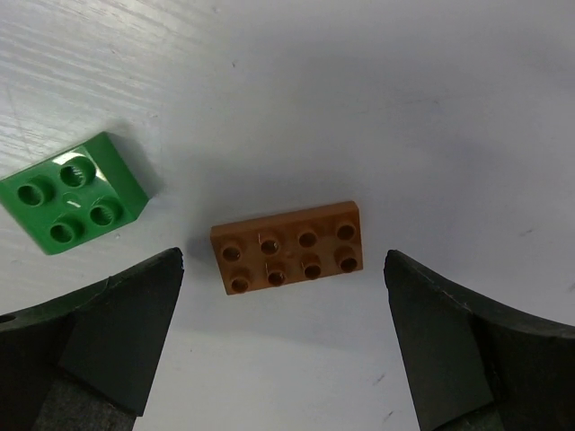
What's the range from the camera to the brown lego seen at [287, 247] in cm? about 14.9cm
